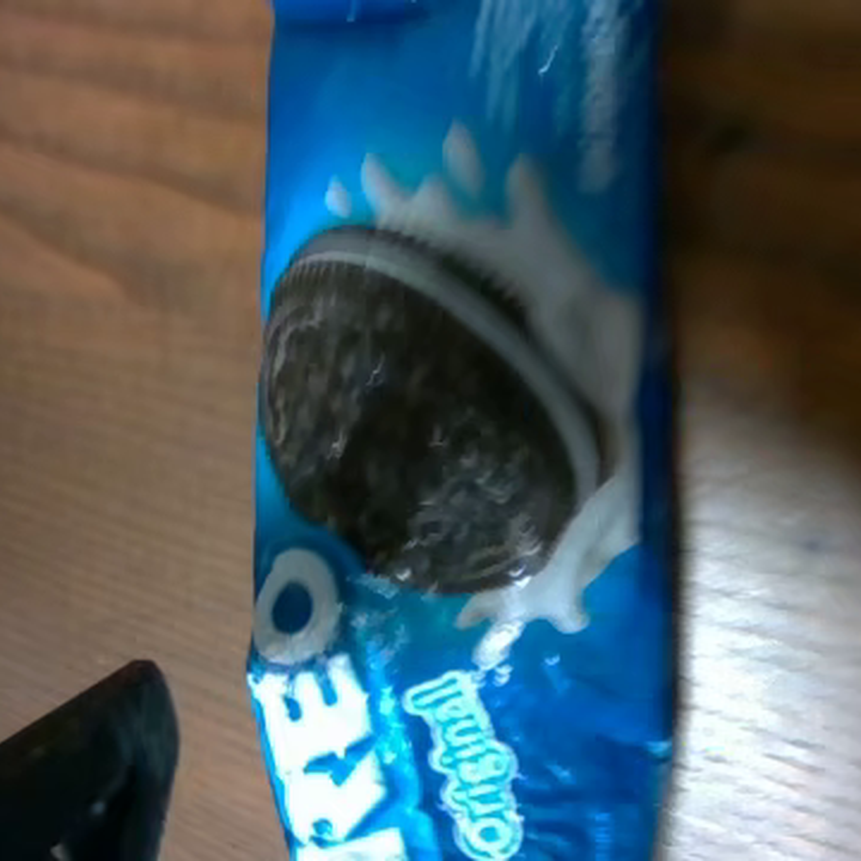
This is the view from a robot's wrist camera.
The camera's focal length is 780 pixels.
Input: TCP to the blue packet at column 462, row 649, side/vertical/depth components? In cm, please.
Output: 0.6 cm to the left, then 0.5 cm up, then 0.6 cm forward
